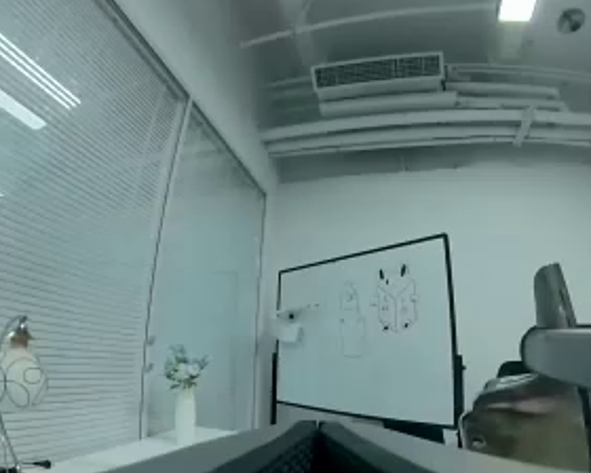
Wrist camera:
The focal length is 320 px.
[request] How far back from the lens is point (x=292, y=292) in meters? Answer in JSON.
[reply] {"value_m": 2.01}
[request] Seen from the camera, which is farther off, point (x=252, y=294) or point (x=267, y=444)? Answer in JSON.
[reply] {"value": "point (x=252, y=294)"}
[request] What's the camera depth reading for point (x=267, y=254) in meters? Answer in JSON.
[reply] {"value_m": 2.30}
[request] Distance from point (x=267, y=254) to point (x=256, y=412) in meters? Answer in JSON.
[reply] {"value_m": 1.11}
[request] From where this photo was taken, how far away is point (x=256, y=412) in meters? Answer in JSON.
[reply] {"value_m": 1.93}
[request] depth check: point (x=340, y=218) beyond point (x=26, y=252)? Answer in JSON.
[reply] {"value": true}
[request] Estimate how far point (x=267, y=444) lies from point (x=26, y=252) in the physical scene. (Unit: meters) Answer in JSON.
[reply] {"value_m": 0.97}
